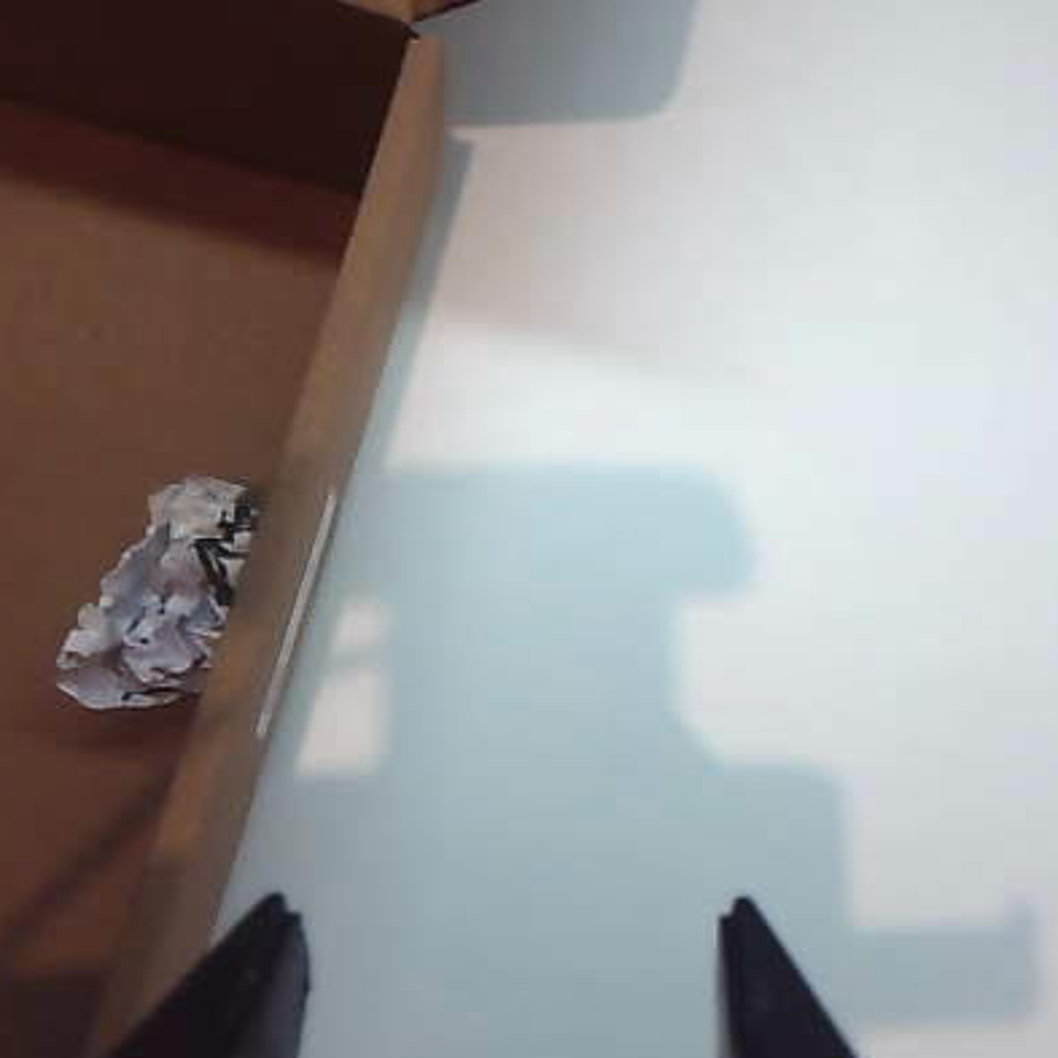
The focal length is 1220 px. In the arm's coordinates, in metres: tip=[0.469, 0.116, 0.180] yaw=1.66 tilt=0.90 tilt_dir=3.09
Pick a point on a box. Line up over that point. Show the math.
Box: pixel (98, 84)
Where the gripper would land: (446, 916)
Offset right in the image ~ -0.082 m
Offset up in the image ~ 0.155 m
Image right, in the arm's axes = (cos(yaw), sin(yaw)) = (cos(1.66), sin(1.66)) = (-0.089, 0.996)
Image up, in the arm's axes = (-sin(yaw), cos(yaw)) = (-0.996, -0.089)
Move = offset right * image right + offset up * image up = -0.082 * (-0.089, 0.996) + 0.155 * (-0.996, -0.089) = (-0.147, -0.095) m
Goal = tip + move = (0.469, 0.116) + (-0.147, -0.095) = (0.322, 0.021) m
Length of the move = sqrt((-0.147)**2 + (-0.095)**2) = 0.175 m
Lined up to begin with (within 0.02 m)? 0.175 >= 0.02, so no
